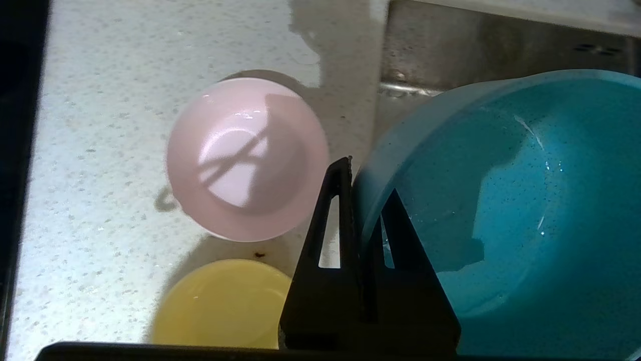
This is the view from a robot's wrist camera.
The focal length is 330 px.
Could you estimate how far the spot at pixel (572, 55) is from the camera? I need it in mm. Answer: ~340 mm
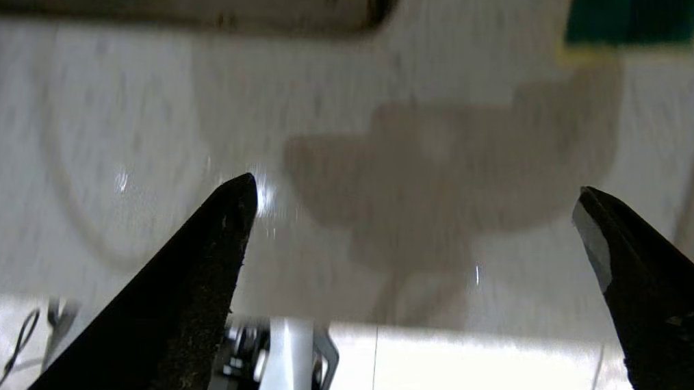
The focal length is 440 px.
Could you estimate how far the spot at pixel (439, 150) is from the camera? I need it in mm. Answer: ~153 mm
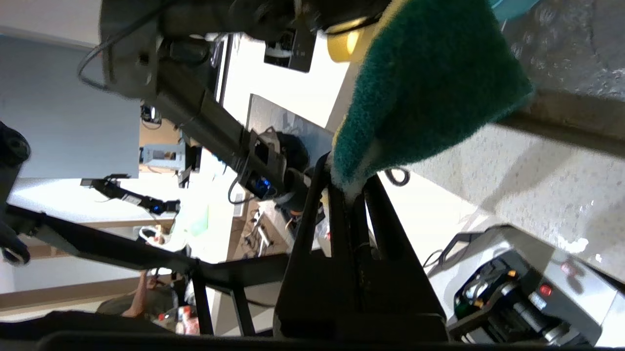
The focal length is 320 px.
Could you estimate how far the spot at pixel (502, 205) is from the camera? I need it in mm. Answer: ~364 mm
